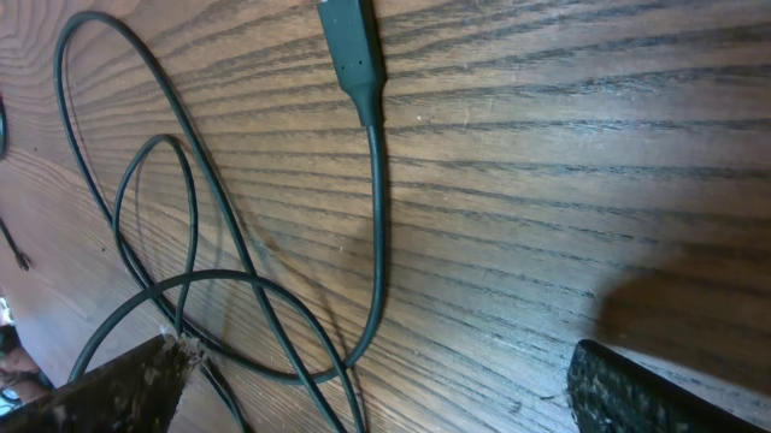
**How much should the hand move up or down, in its own frame, to line up with the plug?**
The plug is 0.066m up.

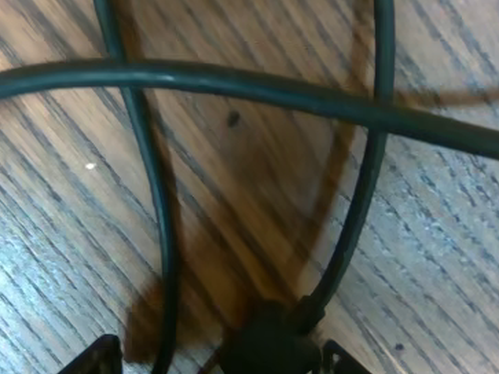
**How much should the hand move up or down, in its own frame, to line up with the plug at column 270, row 356?**
The plug at column 270, row 356 is 0.006m up.

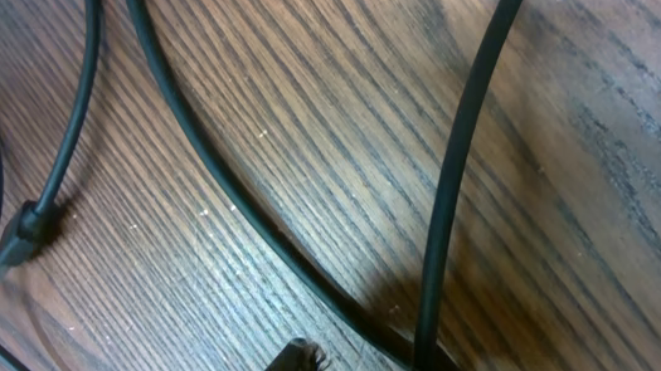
**How much should the hand move up or down, in its own frame, to line up with the small plug?**
The small plug is 0.009m up.

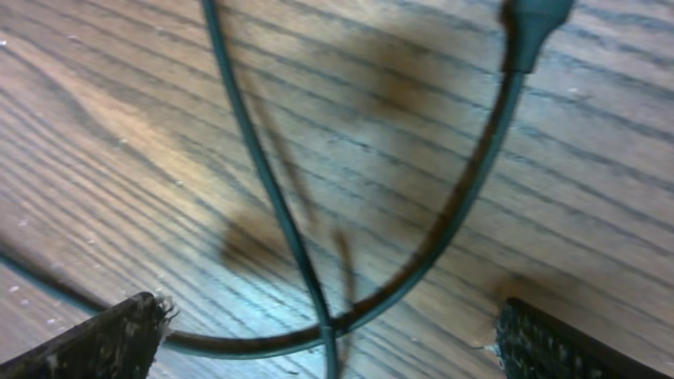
**How much should the hand move up or down, in its own frame, to line up with the plug?**
The plug is 0.075m up.

